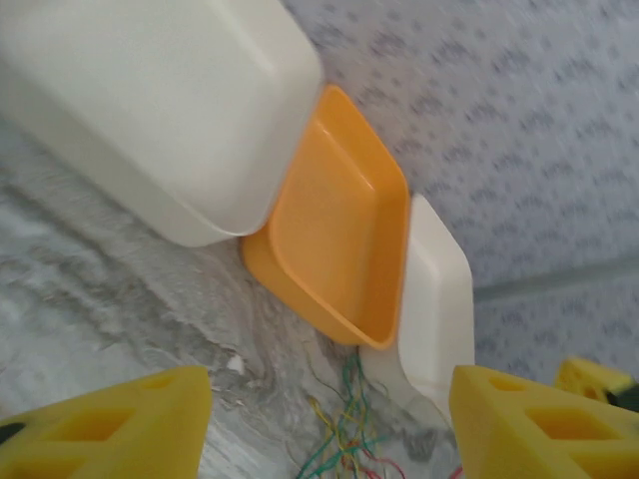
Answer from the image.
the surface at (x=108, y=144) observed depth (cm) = 28
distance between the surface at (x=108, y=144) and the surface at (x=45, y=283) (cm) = 12
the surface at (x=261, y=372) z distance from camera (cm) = 42
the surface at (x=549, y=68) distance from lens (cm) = 54
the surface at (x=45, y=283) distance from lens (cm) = 29
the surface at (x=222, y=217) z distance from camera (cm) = 42
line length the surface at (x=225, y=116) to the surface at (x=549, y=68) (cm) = 45
